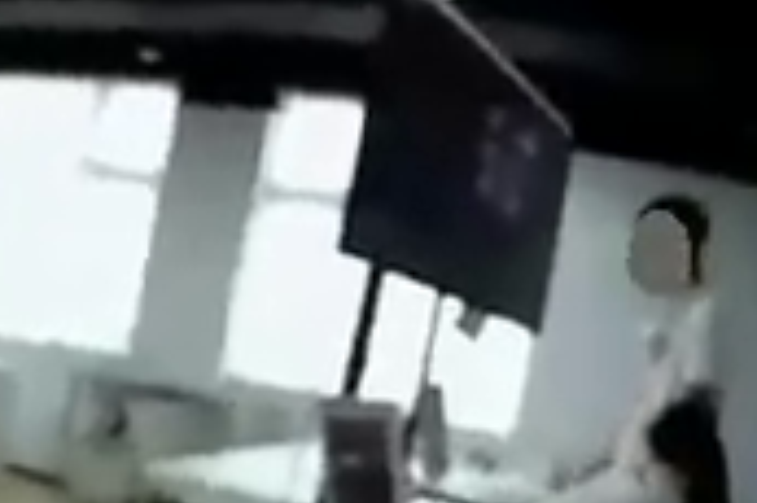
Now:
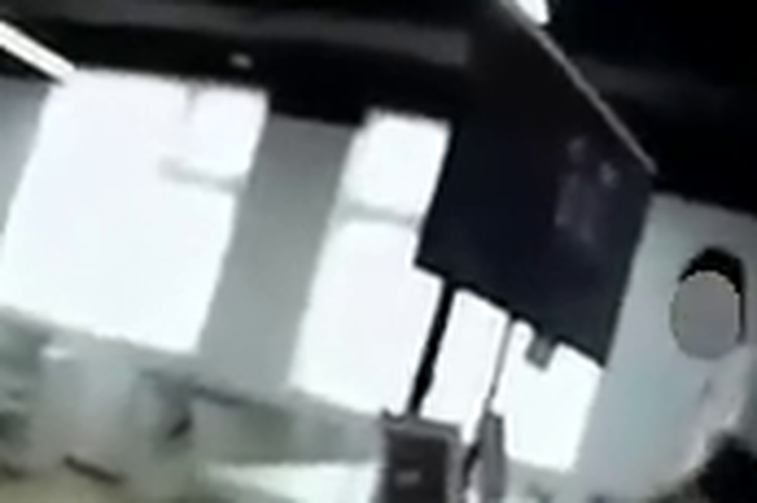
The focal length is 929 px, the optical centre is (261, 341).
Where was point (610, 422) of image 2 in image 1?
[548, 384]
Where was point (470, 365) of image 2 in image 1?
[402, 343]
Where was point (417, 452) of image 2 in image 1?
[357, 434]
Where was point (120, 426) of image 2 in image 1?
[58, 430]
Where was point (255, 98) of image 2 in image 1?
[166, 90]
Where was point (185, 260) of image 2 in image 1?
[109, 258]
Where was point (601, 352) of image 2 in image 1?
[533, 316]
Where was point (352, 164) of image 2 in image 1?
[269, 148]
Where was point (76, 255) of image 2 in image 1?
out of view
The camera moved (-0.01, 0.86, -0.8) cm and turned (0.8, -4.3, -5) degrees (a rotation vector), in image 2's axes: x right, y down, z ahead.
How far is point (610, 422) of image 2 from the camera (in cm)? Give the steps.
In image 1: (548, 384)
Lens distortion: too large to triangulate
Depth by eye ≈ 432.5 cm
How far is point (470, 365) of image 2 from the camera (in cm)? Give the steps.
In image 1: (402, 343)
Lens distortion: small
Corrected for the turn = (402, 343) rotated by (-0.8, 4.3, 5) degrees = (473, 372)
Disparity in y = 372 − 365 = 7 px, too small to triangulate
Depth by eye ≈ 433.3 cm
